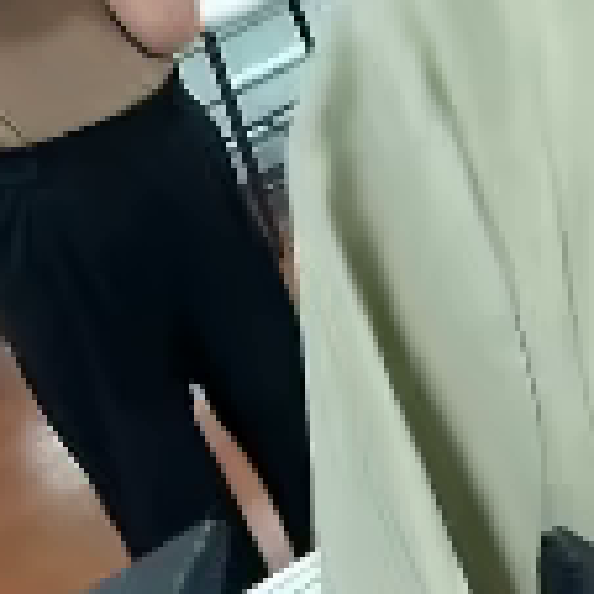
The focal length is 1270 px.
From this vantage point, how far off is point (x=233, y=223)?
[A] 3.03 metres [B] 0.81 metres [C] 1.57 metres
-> [C]
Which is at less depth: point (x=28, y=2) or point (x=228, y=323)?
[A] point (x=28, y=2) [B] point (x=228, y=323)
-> [A]
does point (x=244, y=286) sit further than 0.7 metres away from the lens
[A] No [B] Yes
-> [B]
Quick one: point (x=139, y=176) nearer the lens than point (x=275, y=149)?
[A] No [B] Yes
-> [B]
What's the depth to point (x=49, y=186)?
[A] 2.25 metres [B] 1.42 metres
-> [B]
